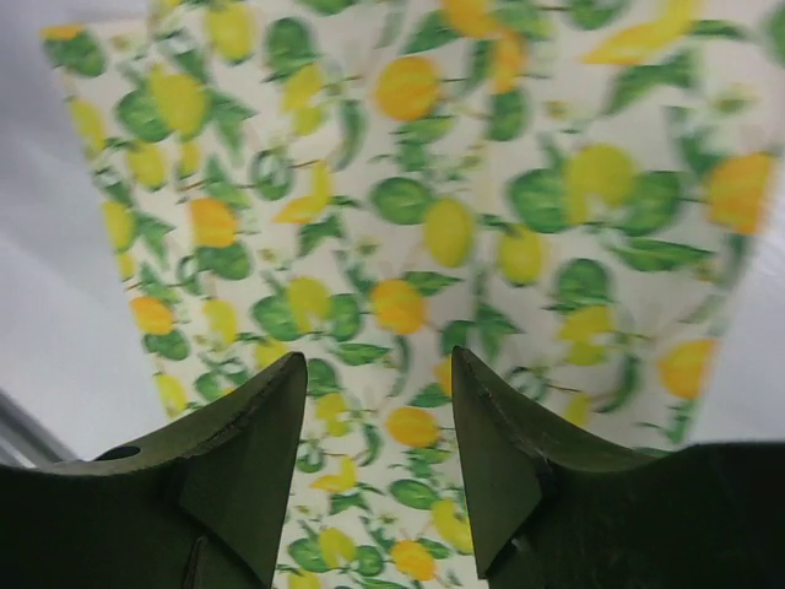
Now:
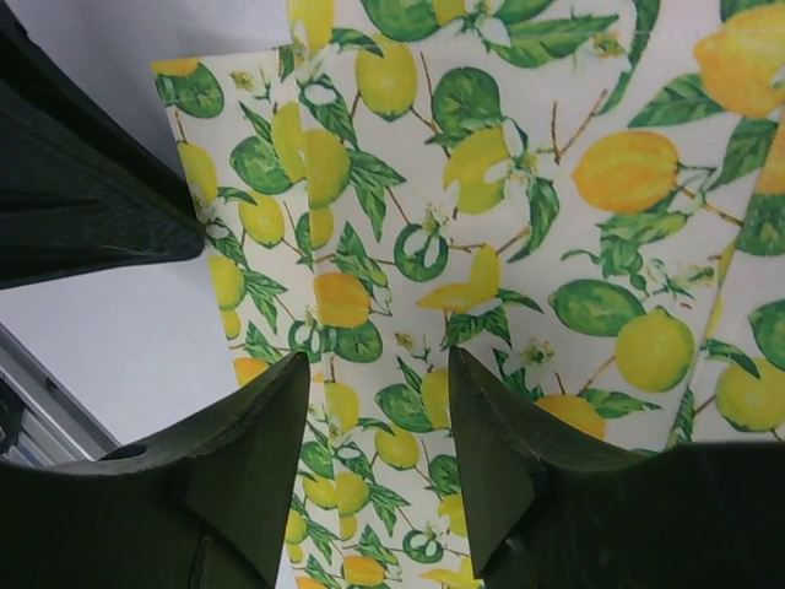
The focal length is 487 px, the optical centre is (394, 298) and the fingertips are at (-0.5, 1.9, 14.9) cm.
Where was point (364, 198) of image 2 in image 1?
[221, 132]
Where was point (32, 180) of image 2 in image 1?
out of view
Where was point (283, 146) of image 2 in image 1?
[159, 99]
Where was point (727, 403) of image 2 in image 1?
[506, 265]
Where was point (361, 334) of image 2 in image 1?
[233, 253]
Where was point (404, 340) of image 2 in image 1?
[268, 255]
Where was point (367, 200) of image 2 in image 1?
[224, 134]
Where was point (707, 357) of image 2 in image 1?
[485, 229]
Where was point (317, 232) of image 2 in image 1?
[186, 163]
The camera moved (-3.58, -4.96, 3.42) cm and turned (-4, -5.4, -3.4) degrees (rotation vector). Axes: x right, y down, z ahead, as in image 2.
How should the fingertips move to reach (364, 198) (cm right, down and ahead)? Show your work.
Same point in image 1: (221, 132)
Lens distortion: small
Corrected for the turn = (221, 132) rotated by (4, 5.4, 3.4) degrees = (278, 90)
Parallax in y = 90 - 198 = -108 px
Pixels from centre = 90 - 298 = -208 px
Depth = (focal length · move down - pixels from centre · move ahead) / parallax = (487 · (-4.96) - (-208) · 3.42) / (-108) = (-2415.52 - (-711.36)) / (-108) = -1704.16 / (-108) = 15.8 cm
Right of the camera = (x - centre x) · depth / focal length = (364 - 394) · 15.8 / 487 = -1.0 cm
Down from the camera = (y - centre y) · depth / focal length = (198 - 298) · 15.8 / 487 = -3.2 cm
Offset = (right, down, depth) - fingertips = (-1.0, -3.2, 15.8) - (-0.5, 1.9, 14.9) = (-0.5, -5.1, 0.9) cm
Would closing now pinch that exact spot? no
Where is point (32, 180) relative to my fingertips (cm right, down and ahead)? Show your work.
Same point in image 1: out of view, so can't triangulate
Estimated depth ≈ 14.8 cm
Right of the camera ≈ -11.2 cm
Down from the camera ≈ -3.6 cm
Offset = (right, down, depth) - fingertips = (-11.2, -3.6, 14.8) - (-0.5, 1.9, 14.9) = (-10.7, -5.5, -0.1) cm
Would closing now pinch that exact spot? no
